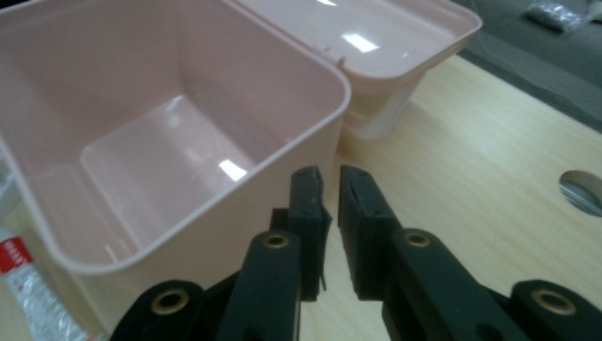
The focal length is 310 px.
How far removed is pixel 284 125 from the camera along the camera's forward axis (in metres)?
0.266

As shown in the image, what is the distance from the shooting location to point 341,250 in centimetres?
24.9

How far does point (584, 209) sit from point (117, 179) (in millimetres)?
426

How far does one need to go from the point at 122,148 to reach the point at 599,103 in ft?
5.635

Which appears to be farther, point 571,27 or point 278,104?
point 571,27

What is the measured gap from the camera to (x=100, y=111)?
291 mm

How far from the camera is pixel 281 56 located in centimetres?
21.0

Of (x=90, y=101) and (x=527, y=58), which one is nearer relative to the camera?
(x=90, y=101)

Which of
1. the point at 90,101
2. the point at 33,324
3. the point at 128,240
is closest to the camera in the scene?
the point at 33,324

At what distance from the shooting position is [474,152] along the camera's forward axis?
1.005ft

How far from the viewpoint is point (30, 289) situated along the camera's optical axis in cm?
21.2

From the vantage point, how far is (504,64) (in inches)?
54.73

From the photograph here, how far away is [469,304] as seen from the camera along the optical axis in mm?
51

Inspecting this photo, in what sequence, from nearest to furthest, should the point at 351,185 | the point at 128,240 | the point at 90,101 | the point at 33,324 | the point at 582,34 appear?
the point at 351,185, the point at 33,324, the point at 128,240, the point at 90,101, the point at 582,34

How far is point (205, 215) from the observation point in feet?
0.415

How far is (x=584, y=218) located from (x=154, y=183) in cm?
38.3

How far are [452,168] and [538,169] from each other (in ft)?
0.280

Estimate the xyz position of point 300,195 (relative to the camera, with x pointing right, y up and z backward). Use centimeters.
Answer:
(0.0, -0.7, -8.8)

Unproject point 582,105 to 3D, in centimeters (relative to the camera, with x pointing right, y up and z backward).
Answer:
(115.4, 26.3, -125.3)

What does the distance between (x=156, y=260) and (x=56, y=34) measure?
8.84 inches

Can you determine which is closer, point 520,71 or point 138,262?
point 138,262

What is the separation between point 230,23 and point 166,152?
139 mm

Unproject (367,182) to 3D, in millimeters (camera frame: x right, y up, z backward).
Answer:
(20, -4, -92)
